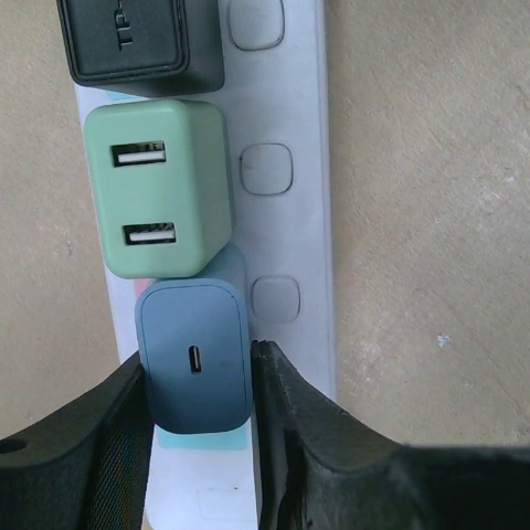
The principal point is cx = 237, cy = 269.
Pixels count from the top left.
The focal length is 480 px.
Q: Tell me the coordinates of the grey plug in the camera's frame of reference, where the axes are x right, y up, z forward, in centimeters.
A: (-1.2, -1.7, 12.4)
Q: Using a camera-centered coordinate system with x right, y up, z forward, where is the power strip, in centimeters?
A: (2.2, 1.6, 15.6)
